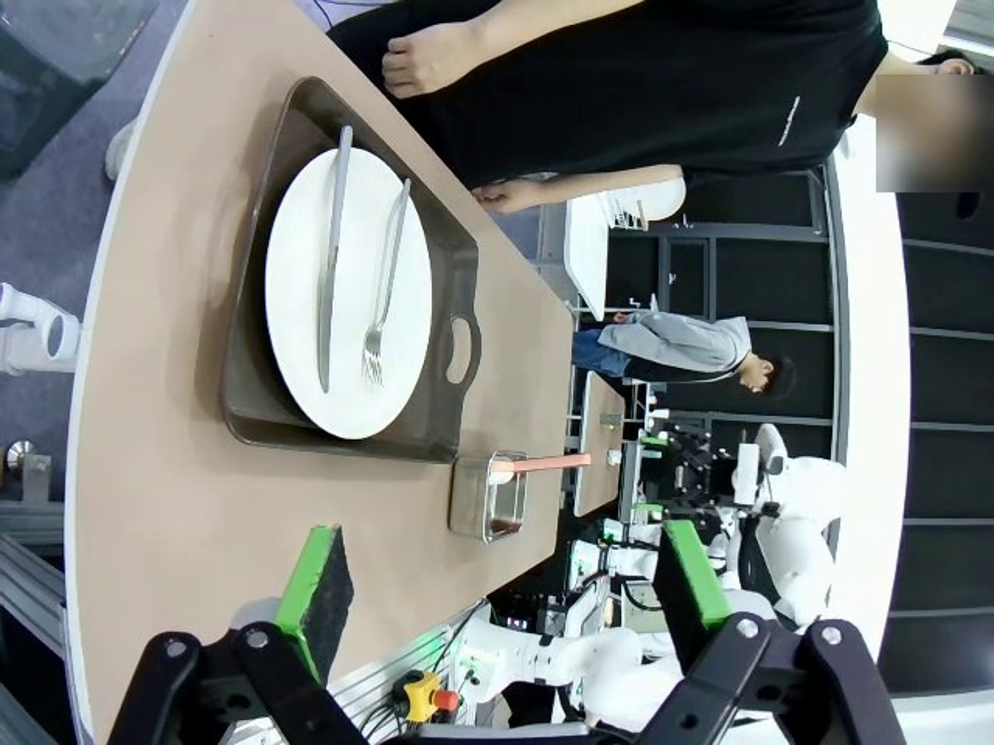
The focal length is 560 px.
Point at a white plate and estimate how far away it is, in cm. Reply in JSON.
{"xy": [357, 410], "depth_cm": 49.4}
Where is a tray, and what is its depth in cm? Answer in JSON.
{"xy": [264, 415], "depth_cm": 40.4}
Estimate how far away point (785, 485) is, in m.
0.698
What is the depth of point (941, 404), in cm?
327.9
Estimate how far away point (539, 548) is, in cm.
117.0
